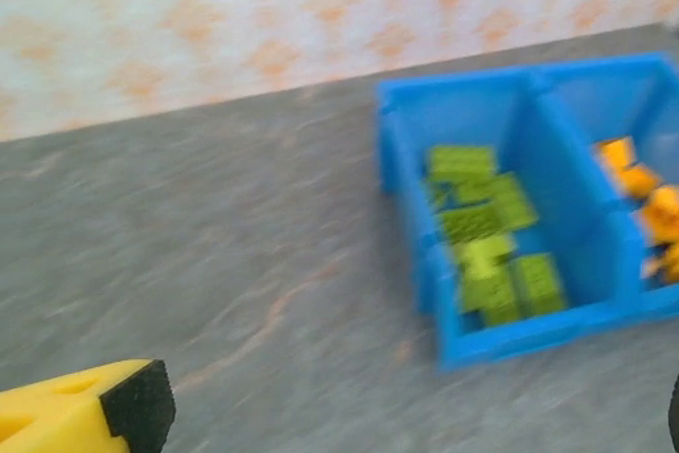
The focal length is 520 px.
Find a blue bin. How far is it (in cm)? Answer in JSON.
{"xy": [542, 114], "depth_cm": 47.1}
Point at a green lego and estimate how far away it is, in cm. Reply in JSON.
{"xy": [515, 211], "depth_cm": 51.2}
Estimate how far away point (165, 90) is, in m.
0.565
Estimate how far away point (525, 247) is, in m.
0.500
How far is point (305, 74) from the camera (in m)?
0.617
